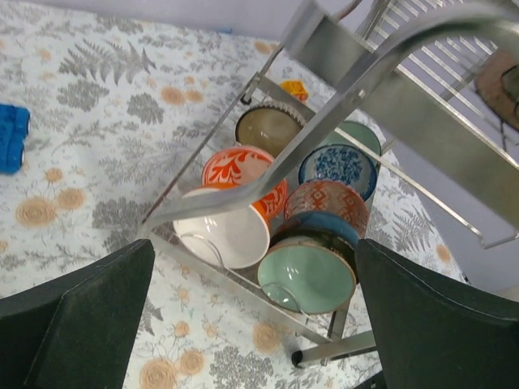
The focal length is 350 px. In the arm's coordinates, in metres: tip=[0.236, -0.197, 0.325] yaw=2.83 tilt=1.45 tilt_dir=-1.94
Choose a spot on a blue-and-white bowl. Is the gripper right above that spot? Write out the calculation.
Blue-and-white bowl: at (336, 162)
Where the gripper would land: (128, 348)
Offset right in the image ≈ 0.223 m
Offset up in the image ≈ 0.254 m
Image right, in the arm's axes = (cos(yaw), sin(yaw)) = (cos(2.83), sin(2.83)) = (-0.952, 0.307)
Image up, in the arm's axes = (-sin(yaw), cos(yaw)) = (-0.307, -0.952)
Move = offset right × image right + offset up × image up = 0.223 × (-0.952, 0.307) + 0.254 × (-0.307, -0.952) = (-0.290, -0.173) m
Goal = tip + move = (0.236, -0.197) + (-0.290, -0.173) = (-0.054, -0.370) m
Length of the move = √((-0.290)² + (-0.173)²) = 0.338 m
Lined up (within 0.02 m)? 0.338 ≥ 0.02, so no
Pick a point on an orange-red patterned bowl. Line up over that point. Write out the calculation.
Orange-red patterned bowl: at (238, 164)
Where the gripper would land: (128, 348)
Offset right in the image ≈ 0.078 m
Offset up in the image ≈ 0.215 m
Image right, in the arm's axes = (cos(yaw), sin(yaw)) = (cos(2.83), sin(2.83)) = (-0.952, 0.307)
Image up, in the arm's axes = (-sin(yaw), cos(yaw)) = (-0.307, -0.952)
Move = offset right × image right + offset up × image up = 0.078 × (-0.952, 0.307) + 0.215 × (-0.307, -0.952) = (-0.140, -0.181) m
Goal = tip + move = (0.236, -0.197) + (-0.140, -0.181) = (0.096, -0.378) m
Length of the move = √((-0.140)² + (-0.181)²) = 0.229 m
Lined up already (within 0.02 m)? 0.229 ≥ 0.02, so no
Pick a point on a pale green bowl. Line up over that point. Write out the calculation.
Pale green bowl: at (306, 275)
Where the gripper would land: (128, 348)
Offset right in the image ≈ 0.192 m
Offset up in the image ≈ 0.093 m
Image right, in the arm's axes = (cos(yaw), sin(yaw)) = (cos(2.83), sin(2.83)) = (-0.952, 0.307)
Image up, in the arm's axes = (-sin(yaw), cos(yaw)) = (-0.307, -0.952)
Move = offset right × image right + offset up × image up = 0.192 × (-0.952, 0.307) + 0.093 × (-0.307, -0.952) = (-0.211, -0.030) m
Goal = tip + move = (0.236, -0.197) + (-0.211, -0.030) = (0.025, -0.227) m
Length of the move = √((-0.211)² + (-0.030)²) = 0.213 m
Lined up already (within 0.02 m)? 0.213 ≥ 0.02, so no
